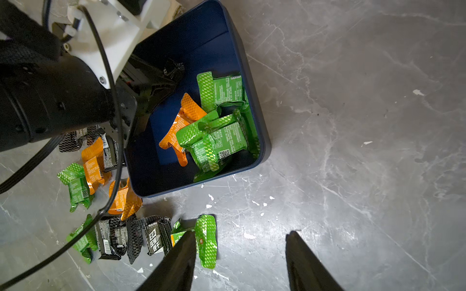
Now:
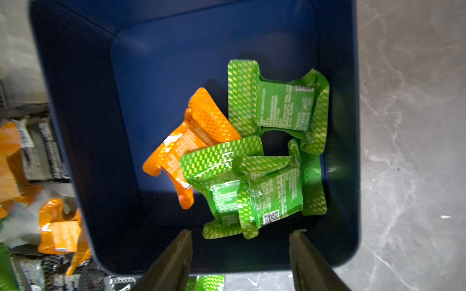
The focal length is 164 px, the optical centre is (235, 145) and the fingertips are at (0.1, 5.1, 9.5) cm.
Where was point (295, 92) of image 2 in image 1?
[231, 80]
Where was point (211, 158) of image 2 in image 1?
[193, 130]
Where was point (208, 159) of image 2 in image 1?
[191, 131]
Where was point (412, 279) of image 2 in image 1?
[360, 203]
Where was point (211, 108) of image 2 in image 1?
[190, 102]
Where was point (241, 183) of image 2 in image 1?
[205, 136]
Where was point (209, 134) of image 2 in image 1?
[191, 118]
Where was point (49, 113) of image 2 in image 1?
[115, 128]
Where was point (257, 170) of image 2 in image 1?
[214, 127]
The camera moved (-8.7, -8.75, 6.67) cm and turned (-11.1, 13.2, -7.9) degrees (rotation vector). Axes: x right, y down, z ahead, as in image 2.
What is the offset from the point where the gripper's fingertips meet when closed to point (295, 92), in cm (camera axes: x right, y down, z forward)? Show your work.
Same point in image 1: (231, 80)
Lens distortion: small
With the camera's turn undone = (231, 80) rotated by (11.1, -13.2, 7.9) degrees = (203, 34)
Shift in x = 203 - 295 = -92 px
Pixels from centre = 203 - 235 = -32 px
Depth = (focal length * move right - pixels from centre * move ahead) / shift = (164 * (-8.7) - (-32) * 6.67) / (-92) = (-1426.8 - (-213.44)) / (-92) = -1213.36 / (-92) = 13.2 cm
Right of the camera ~ 4.9 cm
Down from the camera ~ -4.1 cm
From the fingertips = (right, down, depth) - fingertips = (4.9, -4.1, 13.2) - (0.1, 5.1, 9.5) = (4.8, -9.2, 3.7) cm
If I closed now, would that point be between the fingertips? no
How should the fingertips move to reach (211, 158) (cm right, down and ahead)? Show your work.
Same point in image 1: (193, 130)
Lens distortion: small
With the camera's turn undone = (193, 130) rotated by (11.1, -13.2, 7.9) degrees = (152, 84)
Shift in y = 84 - 158 = -74 px
Pixels from centre = 84 - 145 = -61 px
Depth = (focal length * move down - pixels from centre * move ahead) / shift = (164 * (-8.75) - (-61) * 6.67) / (-74) = (-1435 - (-406.87)) / (-74) = -1028.13 / (-74) = 13.9 cm
Right of the camera = (x - centre x) * depth / focal length = (211 - 235) * 13.9 / 164 = -2.0 cm
Down from the camera = (y - centre y) * depth / focal length = (158 - 145) * 13.9 / 164 = 1.1 cm
From the fingertips = (right, down, depth) - fingertips = (-2.0, 1.1, 13.9) - (0.1, 5.1, 9.5) = (-2.1, -4.0, 4.4) cm
If I closed now, would that point be between the fingertips? no
